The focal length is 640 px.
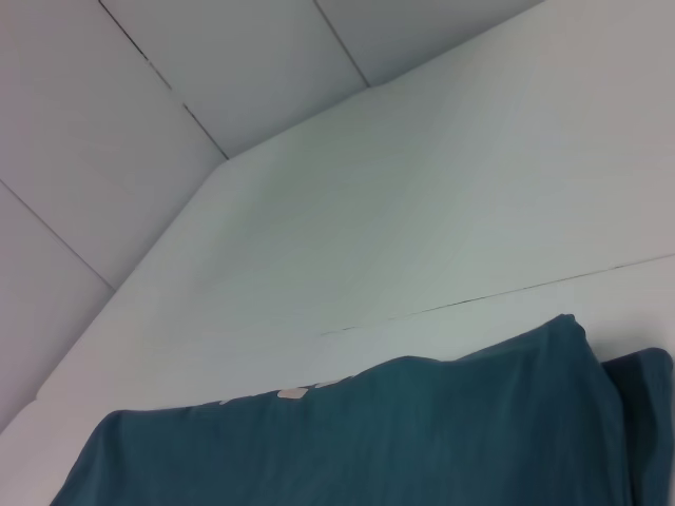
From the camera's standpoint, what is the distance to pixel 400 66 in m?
1.019

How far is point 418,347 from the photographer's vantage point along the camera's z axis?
473 mm

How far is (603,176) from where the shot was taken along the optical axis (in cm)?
49.7

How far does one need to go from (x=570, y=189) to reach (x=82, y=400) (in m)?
0.622

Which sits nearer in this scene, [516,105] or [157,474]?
[157,474]

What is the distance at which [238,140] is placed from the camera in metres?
1.267

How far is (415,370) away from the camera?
448 mm

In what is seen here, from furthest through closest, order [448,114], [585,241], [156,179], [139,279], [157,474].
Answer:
1. [156,179]
2. [139,279]
3. [448,114]
4. [157,474]
5. [585,241]

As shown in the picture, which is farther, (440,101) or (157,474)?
(440,101)

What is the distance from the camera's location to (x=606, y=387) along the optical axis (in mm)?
340

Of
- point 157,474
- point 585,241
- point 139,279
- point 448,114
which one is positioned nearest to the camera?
point 585,241

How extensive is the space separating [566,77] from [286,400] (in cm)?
43.5

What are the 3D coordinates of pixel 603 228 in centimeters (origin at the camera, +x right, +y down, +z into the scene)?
(18.2, -1.9, 45.1)

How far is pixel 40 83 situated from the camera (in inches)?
40.94

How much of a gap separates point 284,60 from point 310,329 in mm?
652

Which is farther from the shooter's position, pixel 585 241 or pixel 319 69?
pixel 319 69

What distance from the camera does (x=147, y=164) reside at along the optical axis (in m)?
1.175

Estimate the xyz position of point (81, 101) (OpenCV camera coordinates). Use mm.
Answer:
(-443, -261, 1094)

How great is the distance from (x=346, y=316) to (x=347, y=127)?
488 millimetres

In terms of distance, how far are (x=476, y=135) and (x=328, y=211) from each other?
19.8cm

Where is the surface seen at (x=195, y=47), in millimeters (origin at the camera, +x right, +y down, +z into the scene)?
(-263, -371, 1148)

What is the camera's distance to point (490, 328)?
17.36 inches

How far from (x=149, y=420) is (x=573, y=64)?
56.5 cm
